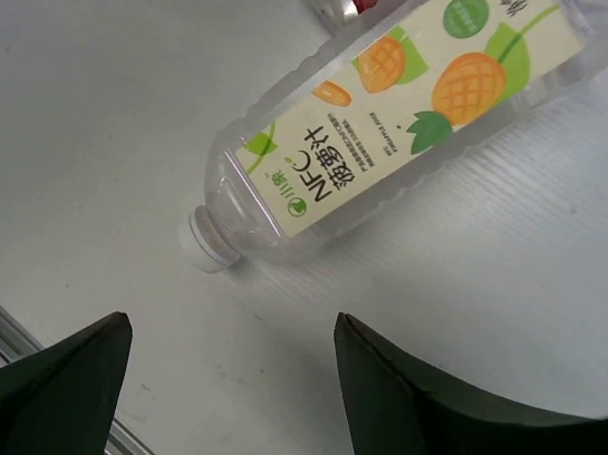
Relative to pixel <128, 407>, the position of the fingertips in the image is higher.
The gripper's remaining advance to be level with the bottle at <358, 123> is 91 millimetres.
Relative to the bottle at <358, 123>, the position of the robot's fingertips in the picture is lower.
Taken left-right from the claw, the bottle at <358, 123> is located 53 millimetres right.
